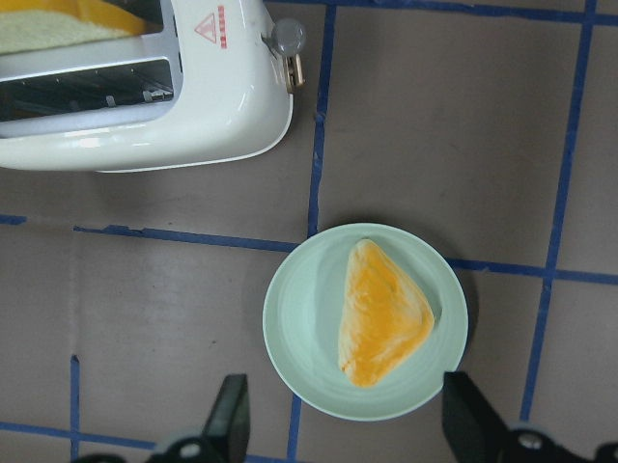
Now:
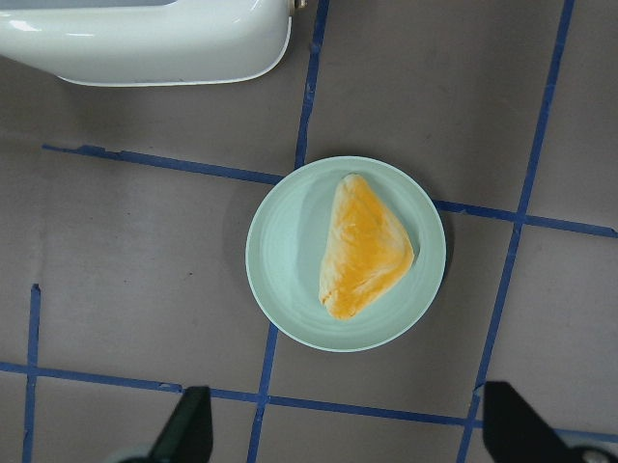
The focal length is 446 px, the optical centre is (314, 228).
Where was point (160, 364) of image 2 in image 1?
[190, 429]
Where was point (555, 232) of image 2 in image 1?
[591, 287]
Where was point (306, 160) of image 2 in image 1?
[318, 227]
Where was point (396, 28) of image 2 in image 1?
[400, 90]
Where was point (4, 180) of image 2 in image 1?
[42, 262]
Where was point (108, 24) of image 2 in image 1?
[103, 142]
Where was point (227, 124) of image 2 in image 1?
[240, 197]
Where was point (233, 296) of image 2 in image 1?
[255, 363]
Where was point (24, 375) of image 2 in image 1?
[68, 440]
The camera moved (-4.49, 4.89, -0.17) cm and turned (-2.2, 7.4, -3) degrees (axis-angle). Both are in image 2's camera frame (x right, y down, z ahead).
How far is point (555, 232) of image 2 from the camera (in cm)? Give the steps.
In image 1: (591, 287)
Lens distortion: small
Corrected for the turn = (591, 287) rotated by (2.2, -7.4, 3) degrees = (513, 278)
Disparity in y = 278 − 232 = 46 px
Pixels from centre = 278 − 228 = 50 px
Depth = (focal length × move down − pixels from centre × move ahead) ÷ disparity = (446 × 4.89 − 50 × (-0.17)) ÷ 46 = (2180.94 − (-8.5)) ÷ 46 = 2189.44 ÷ 46 = 47.6 cm
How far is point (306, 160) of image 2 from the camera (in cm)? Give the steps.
In image 1: (318, 227)
Lens distortion: small
Corrected for the turn = (318, 227) rotated by (2.2, -7.4, 3) degrees = (261, 208)
Disparity in y = 208 − 160 = 48 px
Pixels from centre = 208 − 228 = -20 px
Depth = (focal length × move down − pixels from centre × move ahead) ÷ disparity = (446 × 4.89 − (-20) × (-0.17)) ÷ 48 = (2180.94 − 3.4) ÷ 48 = 2177.54 ÷ 48 = 45.4 cm
